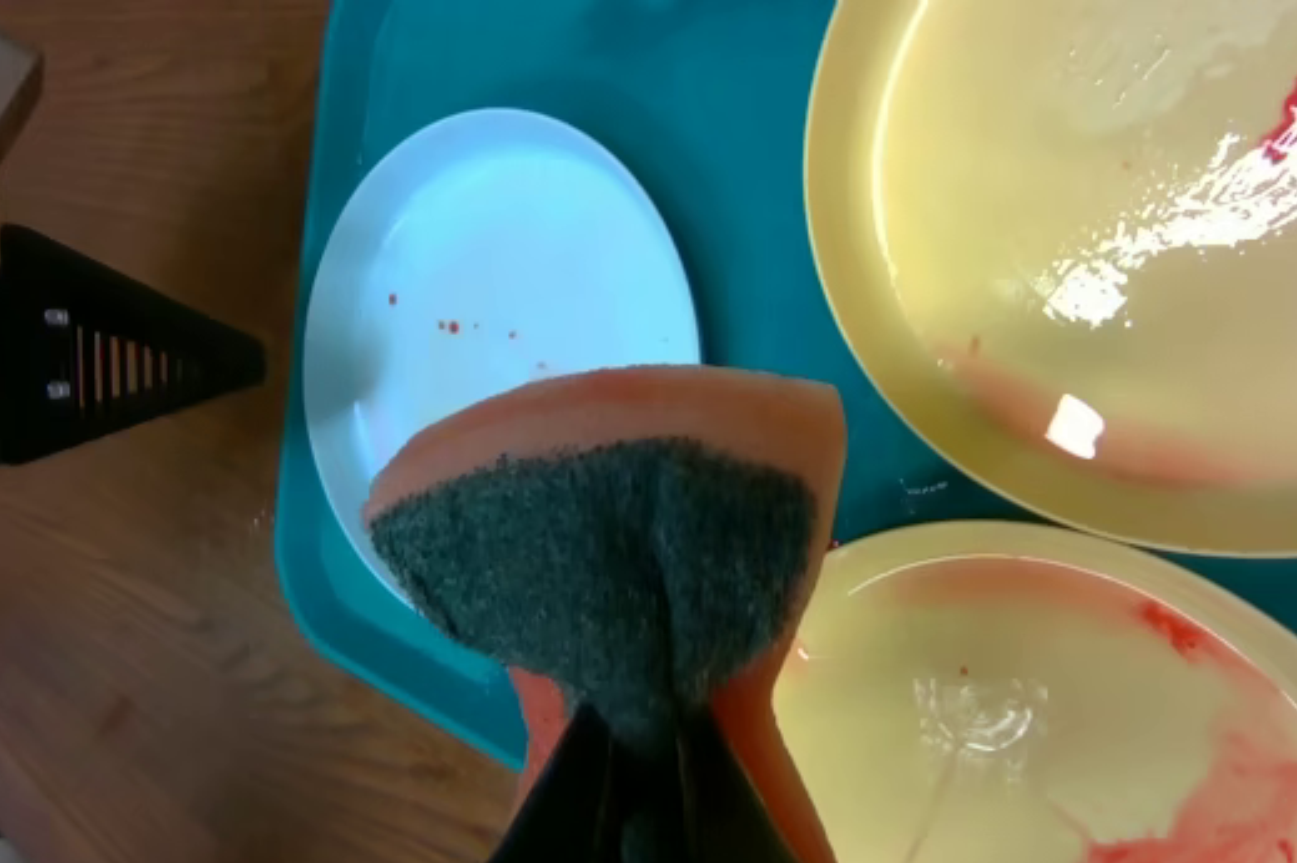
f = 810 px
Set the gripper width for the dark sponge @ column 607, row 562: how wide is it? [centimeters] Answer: My estimate is 3.7 centimeters.
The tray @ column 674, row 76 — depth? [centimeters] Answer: Roughly 26.3 centimeters.
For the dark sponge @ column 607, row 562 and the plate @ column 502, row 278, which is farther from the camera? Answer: It would be the plate.
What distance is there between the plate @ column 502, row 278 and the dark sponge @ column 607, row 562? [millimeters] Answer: Around 234 millimeters.
